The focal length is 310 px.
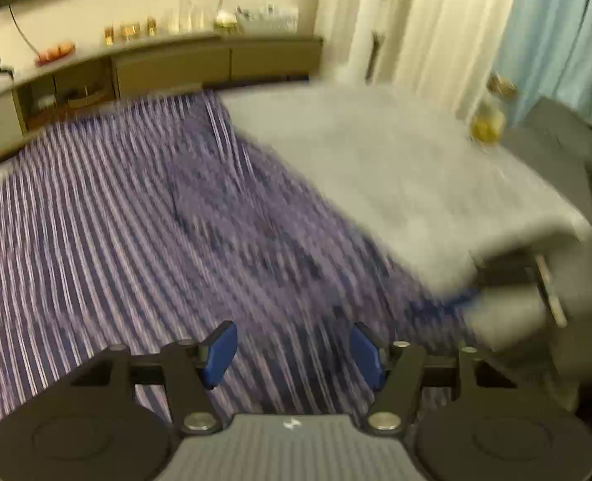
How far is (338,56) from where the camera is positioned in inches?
65.02

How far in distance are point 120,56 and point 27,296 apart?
137.5 centimetres

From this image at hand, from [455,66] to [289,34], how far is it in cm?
95.6

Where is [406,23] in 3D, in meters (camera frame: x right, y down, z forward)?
(0.664, -1.321, 1.469)

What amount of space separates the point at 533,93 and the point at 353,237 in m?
1.66

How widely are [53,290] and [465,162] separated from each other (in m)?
0.56

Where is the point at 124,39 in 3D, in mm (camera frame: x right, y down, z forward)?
(-876, -1047, 1175)

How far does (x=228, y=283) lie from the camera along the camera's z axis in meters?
0.22

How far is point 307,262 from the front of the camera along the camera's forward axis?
9.46 inches

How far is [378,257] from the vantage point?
25.1cm

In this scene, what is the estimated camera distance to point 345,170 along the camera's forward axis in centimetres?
36.9

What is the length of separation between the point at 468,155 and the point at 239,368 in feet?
1.67

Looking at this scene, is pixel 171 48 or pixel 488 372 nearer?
pixel 488 372

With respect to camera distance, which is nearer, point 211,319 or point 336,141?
point 211,319

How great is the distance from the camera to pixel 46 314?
0.555 feet

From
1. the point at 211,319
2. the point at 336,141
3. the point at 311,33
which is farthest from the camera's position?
the point at 311,33

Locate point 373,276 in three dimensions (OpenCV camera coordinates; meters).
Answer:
(0.060, 0.027, 0.236)

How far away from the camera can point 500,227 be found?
34.0cm

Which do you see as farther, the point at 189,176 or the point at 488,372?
the point at 189,176

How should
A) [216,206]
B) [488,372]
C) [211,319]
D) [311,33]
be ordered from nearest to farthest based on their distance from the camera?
1. [488,372]
2. [211,319]
3. [216,206]
4. [311,33]

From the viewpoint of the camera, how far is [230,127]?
385 mm

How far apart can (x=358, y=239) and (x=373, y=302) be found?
0.209 ft

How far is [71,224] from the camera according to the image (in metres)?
0.23
